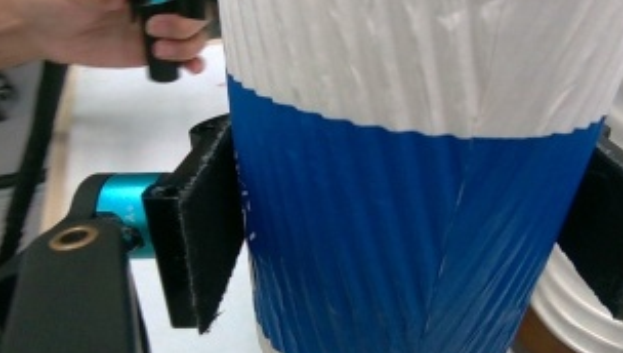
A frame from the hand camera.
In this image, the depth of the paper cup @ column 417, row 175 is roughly 5.9 cm.
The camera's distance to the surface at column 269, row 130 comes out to 6.8 cm.
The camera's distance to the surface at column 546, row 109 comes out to 5.6 cm.
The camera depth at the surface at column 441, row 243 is 6.2 cm.
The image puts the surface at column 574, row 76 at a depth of 5.6 cm.
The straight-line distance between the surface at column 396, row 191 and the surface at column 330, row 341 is 3.3 cm.
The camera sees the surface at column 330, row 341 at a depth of 7.8 cm.
